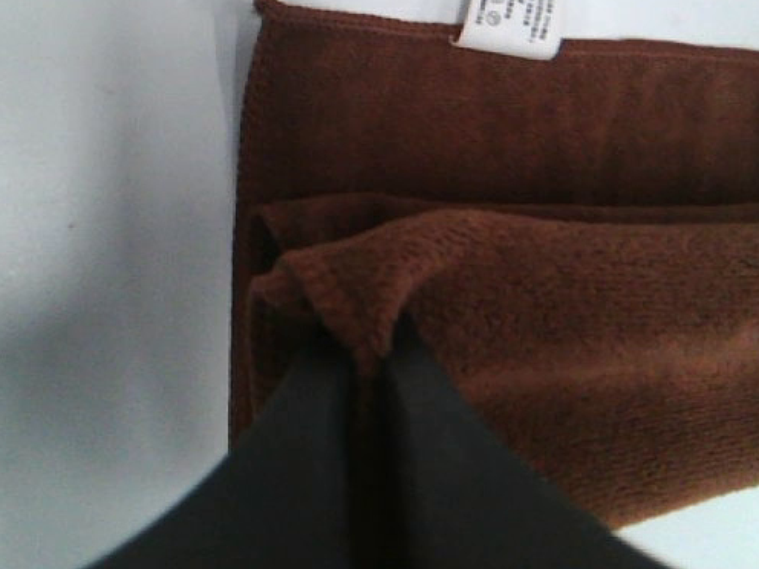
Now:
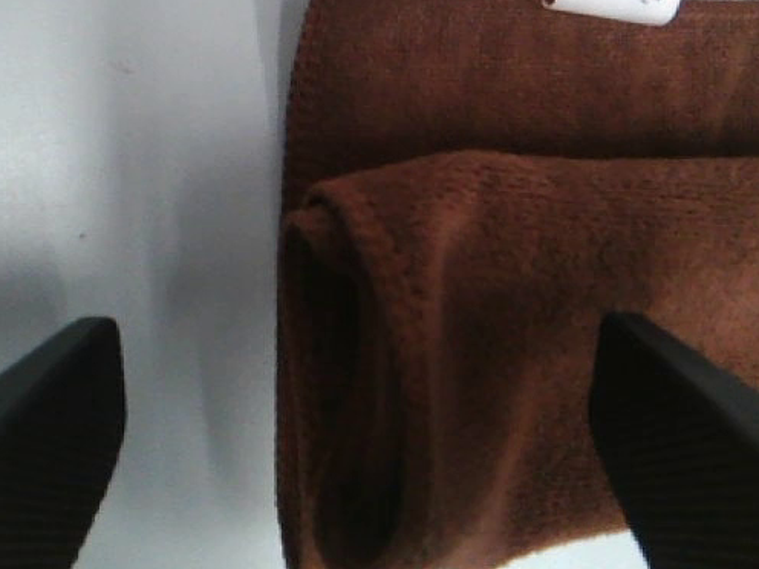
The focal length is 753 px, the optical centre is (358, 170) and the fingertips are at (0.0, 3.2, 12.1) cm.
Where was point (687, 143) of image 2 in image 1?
[576, 157]
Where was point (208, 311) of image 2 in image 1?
[171, 290]
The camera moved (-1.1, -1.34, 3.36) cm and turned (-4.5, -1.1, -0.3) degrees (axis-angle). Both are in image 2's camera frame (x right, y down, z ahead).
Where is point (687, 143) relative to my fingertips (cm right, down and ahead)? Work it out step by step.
Same point in image 1: (576, 157)
Lens distortion: small
With the camera's turn undone = (576, 157) rotated by (4.5, 1.1, 0.3) degrees = (593, 99)
Disparity in x = 593 - 687 = -94 px
Pixels from centre = 593 - 358 = 235 px
Depth = (focal length * move right - pixels from centre * move ahead) / disparity = (753 * (-1.1) - 235 * 3.36) / (-94) = (-828.3 - 789.6) / (-94) = -1617.9 / (-94) = 17.2 cm
Right of the camera = (x - centre x) * depth / focal length = (687 - 358) * 17.2 / 753 = 7.5 cm
Down from the camera = (y - centre y) * depth / focal length = (143 - 170) * 17.2 / 753 = -0.6 cm
From the fingertips = (right, down, depth) - fingertips = (7.5, -0.6, 17.2) - (0.0, 3.2, 12.1) = (7.5, -3.8, 5.1) cm
If I closed now, would that point be between the fingertips? no
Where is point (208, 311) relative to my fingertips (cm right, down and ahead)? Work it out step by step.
Same point in image 1: (171, 290)
Lens distortion: small
With the camera's turn undone = (171, 290) rotated by (4.5, 1.1, 0.3) degrees = (187, 229)
Disparity in y = 229 - 311 = -82 px
Pixels from centre = 229 - 170 = 59 px
Depth = (focal length * move down - pixels from centre * move ahead) / disparity = (753 * (-1.34) - 59 * 3.36) / (-82) = (-1009.02 - 198.24) / (-82) = -1207.26 / (-82) = 14.7 cm
Right of the camera = (x - centre x) * depth / focal length = (208 - 358) * 14.7 / 753 = -2.9 cm
Down from the camera = (y - centre y) * depth / focal length = (311 - 170) * 14.7 / 753 = 2.8 cm
From the fingertips = (right, down, depth) - fingertips = (-2.9, 2.8, 14.7) - (0.0, 3.2, 12.1) = (-2.9, -0.4, 2.6) cm
If I closed now, would that point be between the fingertips? no
